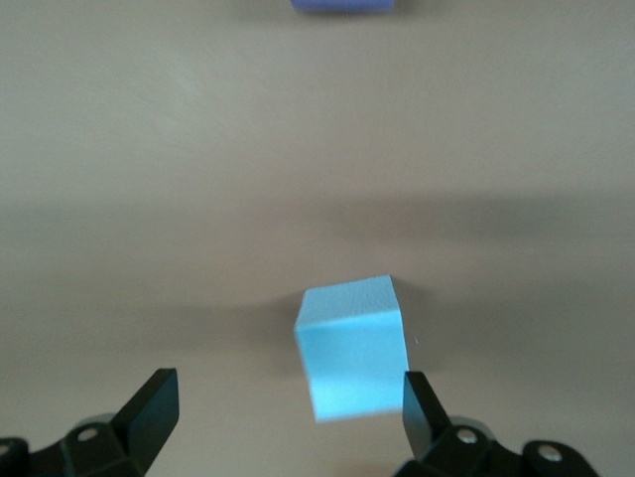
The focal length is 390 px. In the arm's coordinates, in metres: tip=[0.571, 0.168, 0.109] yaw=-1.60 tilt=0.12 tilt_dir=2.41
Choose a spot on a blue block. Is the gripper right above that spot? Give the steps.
Blue block: pixel (353, 348)
Going straight down, the gripper lands at: (306, 331)
Offset right in the image ≈ 0.026 m
Offset up in the image ≈ -0.008 m
Image right, in the arm's axes = (cos(yaw), sin(yaw)) = (cos(-1.60), sin(-1.60)) = (-0.029, -1.000)
Image up, in the arm's axes = (-sin(yaw), cos(yaw)) = (1.000, -0.029)
Move = offset right × image right + offset up × image up = 0.026 × (-0.029, -1.000) + (-0.008) × (1.000, -0.029) = (-0.009, -0.026) m
Goal = tip + move = (0.571, 0.168) + (-0.009, -0.026) = (0.562, 0.142) m
Length of the move = √((-0.009)² + (-0.026)²) = 0.028 m
Lined up (within 0.02 m)? 0.028 ≥ 0.02, so no
